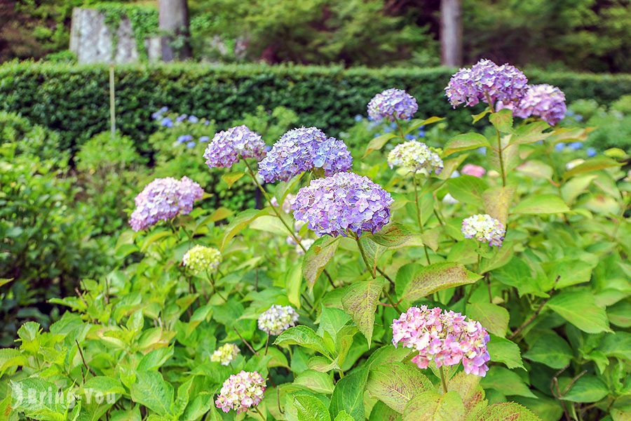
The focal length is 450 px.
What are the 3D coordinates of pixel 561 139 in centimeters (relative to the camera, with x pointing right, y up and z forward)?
(81, 23, 147)

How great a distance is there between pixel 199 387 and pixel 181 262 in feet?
1.53

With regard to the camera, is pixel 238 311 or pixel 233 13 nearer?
pixel 238 311

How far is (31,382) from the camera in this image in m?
0.90

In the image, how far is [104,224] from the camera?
3371 mm

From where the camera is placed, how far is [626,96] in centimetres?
828

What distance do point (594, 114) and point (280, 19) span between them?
5790mm

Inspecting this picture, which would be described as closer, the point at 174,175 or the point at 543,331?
the point at 543,331

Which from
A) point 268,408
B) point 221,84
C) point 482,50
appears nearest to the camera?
point 268,408

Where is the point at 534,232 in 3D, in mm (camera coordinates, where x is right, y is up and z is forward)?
(841, -85, 1722)

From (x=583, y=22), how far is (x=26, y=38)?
13.0 metres

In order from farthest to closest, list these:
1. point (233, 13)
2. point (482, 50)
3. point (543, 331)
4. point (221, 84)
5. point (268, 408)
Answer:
point (482, 50), point (233, 13), point (221, 84), point (543, 331), point (268, 408)

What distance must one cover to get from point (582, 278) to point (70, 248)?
1.96 meters

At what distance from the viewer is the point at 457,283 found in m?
0.88

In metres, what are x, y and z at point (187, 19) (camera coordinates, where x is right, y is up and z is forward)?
(-2.13, 3.18, 7.46)

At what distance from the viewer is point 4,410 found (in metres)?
0.87

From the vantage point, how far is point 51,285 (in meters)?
1.93

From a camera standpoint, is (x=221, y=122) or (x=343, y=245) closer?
(x=343, y=245)

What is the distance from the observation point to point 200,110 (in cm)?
563

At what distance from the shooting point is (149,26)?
9070mm

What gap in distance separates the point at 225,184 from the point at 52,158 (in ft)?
4.90

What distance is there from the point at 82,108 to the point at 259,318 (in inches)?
209

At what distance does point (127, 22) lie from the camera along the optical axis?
9.09 meters
